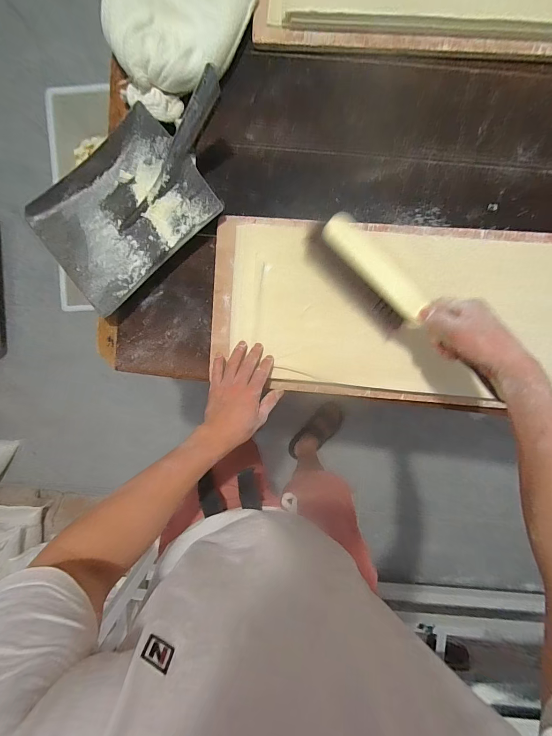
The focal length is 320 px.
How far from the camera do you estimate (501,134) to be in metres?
0.550

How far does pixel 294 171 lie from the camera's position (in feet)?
1.899

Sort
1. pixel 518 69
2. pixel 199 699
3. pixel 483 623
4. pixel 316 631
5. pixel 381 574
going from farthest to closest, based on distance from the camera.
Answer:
pixel 381 574 → pixel 483 623 → pixel 518 69 → pixel 316 631 → pixel 199 699

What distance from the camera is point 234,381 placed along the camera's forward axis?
52.0 centimetres

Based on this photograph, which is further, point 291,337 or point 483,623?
point 483,623

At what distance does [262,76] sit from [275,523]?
73.9 cm

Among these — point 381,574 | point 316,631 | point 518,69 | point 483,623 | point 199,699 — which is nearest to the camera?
point 199,699

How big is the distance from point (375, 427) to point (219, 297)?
100.0 cm

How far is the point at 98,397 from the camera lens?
1795 millimetres

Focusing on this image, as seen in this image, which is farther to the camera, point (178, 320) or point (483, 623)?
point (483, 623)

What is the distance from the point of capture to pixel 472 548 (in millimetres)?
1328

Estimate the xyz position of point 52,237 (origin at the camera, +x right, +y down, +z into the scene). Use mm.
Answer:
(-407, -238, 589)

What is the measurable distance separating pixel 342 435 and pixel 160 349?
95.4 cm

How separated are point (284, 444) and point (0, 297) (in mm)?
1393

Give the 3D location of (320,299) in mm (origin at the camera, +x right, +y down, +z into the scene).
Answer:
(76, -117, 549)

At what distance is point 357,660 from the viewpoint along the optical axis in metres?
0.234

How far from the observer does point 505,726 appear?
0.707 feet

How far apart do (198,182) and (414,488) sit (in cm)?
138.0

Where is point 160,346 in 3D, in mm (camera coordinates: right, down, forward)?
(-222, -42, 620)

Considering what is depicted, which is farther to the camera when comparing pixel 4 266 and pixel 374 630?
pixel 4 266

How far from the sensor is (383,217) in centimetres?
56.8

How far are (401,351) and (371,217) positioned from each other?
9.56 inches

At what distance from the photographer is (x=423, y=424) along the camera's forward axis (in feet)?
4.406
